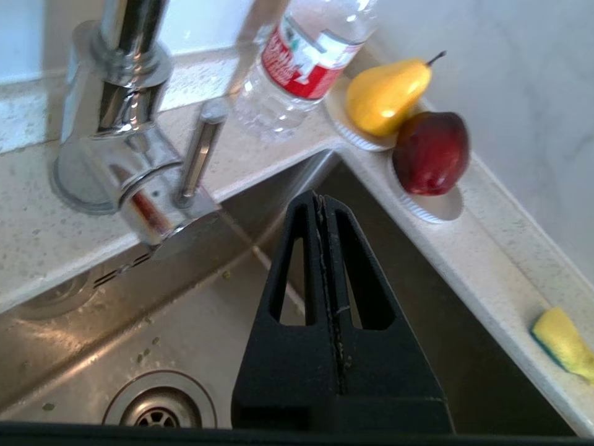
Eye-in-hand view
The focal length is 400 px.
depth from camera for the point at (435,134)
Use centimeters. 40.8 centimeters.
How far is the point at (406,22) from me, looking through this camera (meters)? 0.464 meters.
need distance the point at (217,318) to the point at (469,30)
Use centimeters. 44.5 centimeters.
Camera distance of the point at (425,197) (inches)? 16.9 inches.
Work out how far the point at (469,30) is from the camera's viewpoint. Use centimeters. 43.0 centimeters.
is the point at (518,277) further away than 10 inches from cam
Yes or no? Yes.
